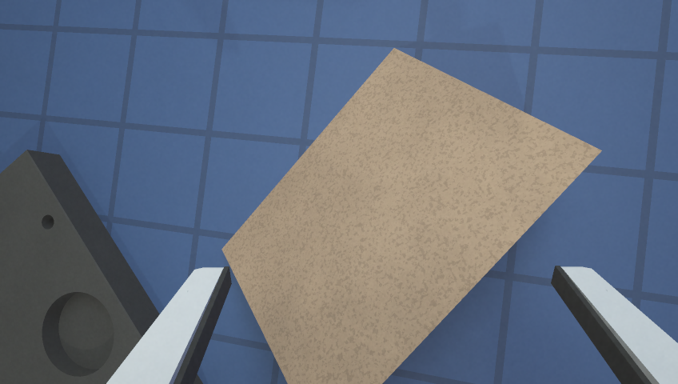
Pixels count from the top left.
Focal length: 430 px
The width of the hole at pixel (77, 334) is 3 cm.
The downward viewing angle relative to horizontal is 79 deg.
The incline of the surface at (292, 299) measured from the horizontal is 35 deg.
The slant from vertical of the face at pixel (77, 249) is 90 deg.
